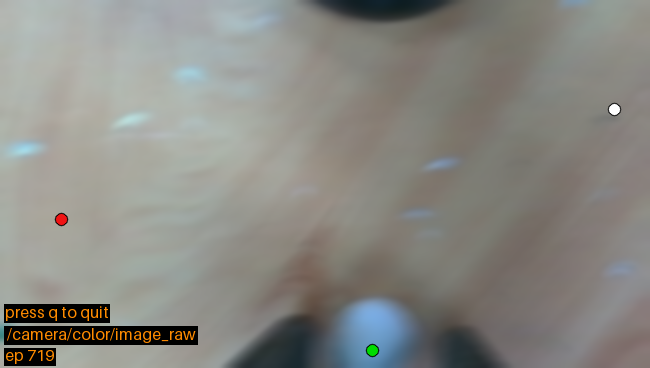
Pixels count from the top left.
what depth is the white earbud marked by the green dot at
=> 140 mm
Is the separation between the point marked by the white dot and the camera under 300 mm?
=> yes
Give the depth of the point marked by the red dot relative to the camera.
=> 146 mm
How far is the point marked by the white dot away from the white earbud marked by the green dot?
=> 62 mm
